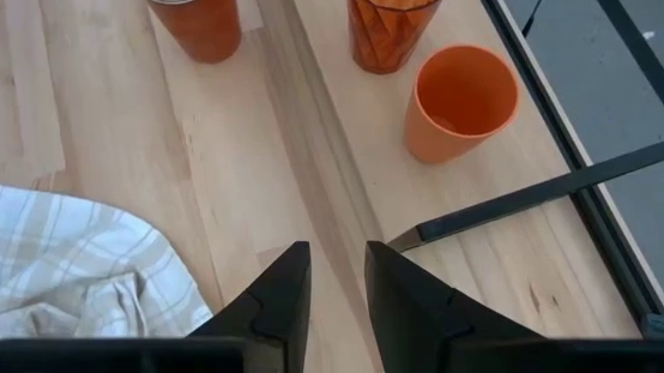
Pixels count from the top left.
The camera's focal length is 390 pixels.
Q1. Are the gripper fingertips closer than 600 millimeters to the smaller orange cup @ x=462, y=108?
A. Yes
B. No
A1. A. Yes

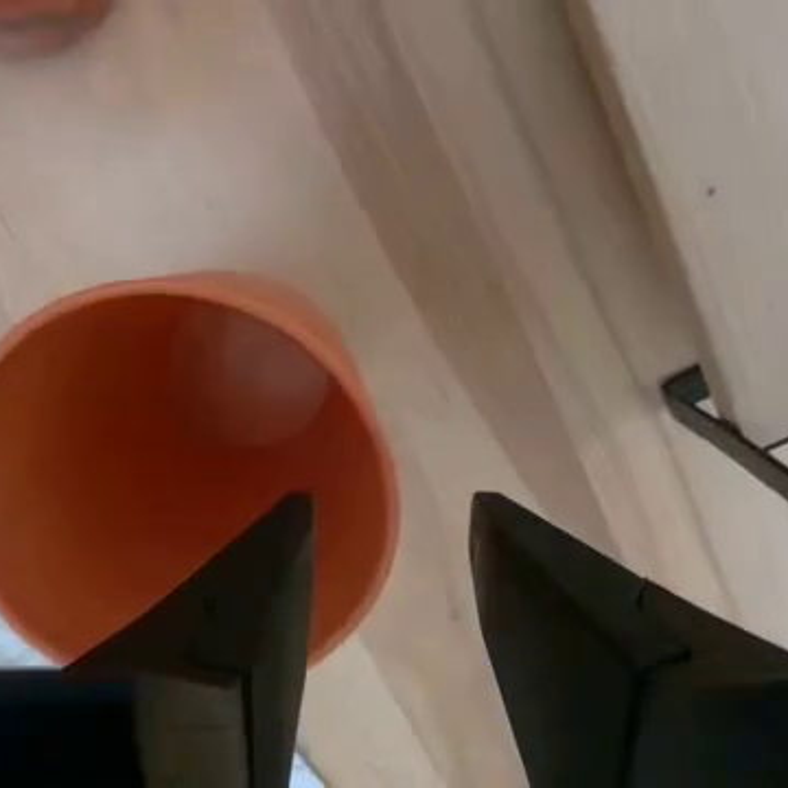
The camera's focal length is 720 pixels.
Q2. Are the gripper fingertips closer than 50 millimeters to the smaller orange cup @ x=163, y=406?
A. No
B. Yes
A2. A. No

